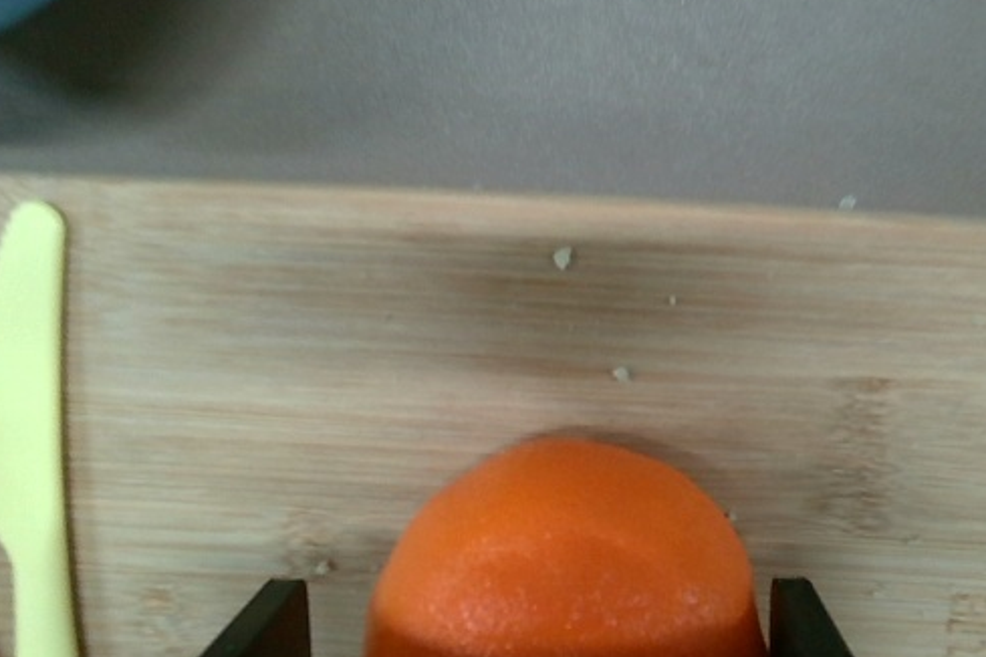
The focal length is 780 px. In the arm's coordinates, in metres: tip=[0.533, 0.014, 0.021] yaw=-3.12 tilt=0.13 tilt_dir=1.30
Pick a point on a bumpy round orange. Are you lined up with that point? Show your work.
Bumpy round orange: at (565, 625)
Where the gripper would land: (542, 596)
Error right in the image ~ 0.008 m
Error up in the image ~ 0.019 m, ignoring height (the point only appears below the landing spot because of the viewpoint)
Image right, in the arm's axes = (cos(yaw), sin(yaw)) = (cos(-3.12), sin(-3.12)) = (-1.000, -0.022)
Image up, in the arm's axes = (-sin(yaw), cos(yaw)) = (0.022, -1.000)
Move = error right * image right + error up * image up = 0.008 * (-1.000, -0.022) + 0.019 * (0.022, -1.000) = (-0.008, -0.019) m
Target = tip + move = (0.533, 0.014) + (-0.008, -0.019) = (0.525, -0.005) m
Length of the move = sqrt((-0.008)**2 + (-0.019)**2) = 0.021 m
Lined up (within 0.02 m)? 0.021 >= 0.02, so no
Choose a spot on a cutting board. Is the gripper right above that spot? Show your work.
Cutting board: at (888, 391)
Where the gripper would land: (542, 596)
Error right in the image ~ 0.076 m
Error up in the image ~ 0.038 m
Image right, in the arm's axes = (cos(yaw), sin(yaw)) = (cos(-3.12), sin(-3.12)) = (-1.000, -0.022)
Image up, in the arm's axes = (-sin(yaw), cos(yaw)) = (0.022, -1.000)
Move = error right * image right + error up * image up = 0.076 * (-1.000, -0.022) + 0.038 * (0.022, -1.000) = (-0.075, -0.040) m
Target = tip + move = (0.533, 0.014) + (-0.075, -0.040) = (0.458, -0.026) m
Length of the move = sqrt((-0.075)**2 + (-0.040)**2) = 0.085 m
Lined up (within 0.02 m)? 0.085 >= 0.02, so no
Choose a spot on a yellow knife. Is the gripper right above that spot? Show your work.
Yellow knife: at (13, 377)
Where the gripper would land: (542, 596)
Error right in the image ~ -0.117 m
Error up in the image ~ 0.045 m
Image right, in the arm's axes = (cos(yaw), sin(yaw)) = (cos(-3.12), sin(-3.12)) = (-1.000, -0.022)
Image up, in the arm's axes = (-sin(yaw), cos(yaw)) = (0.022, -1.000)
Move = error right * image right + error up * image up = -0.117 * (-1.000, -0.022) + 0.045 * (0.022, -1.000) = (0.118, -0.042) m
Target = tip + move = (0.533, 0.014) + (0.118, -0.042) = (0.651, -0.028) m
Length of the move = sqrt(0.118**2 + (-0.042)**2) = 0.125 m
Lined up (within 0.02 m)? 0.125 >= 0.02, so no
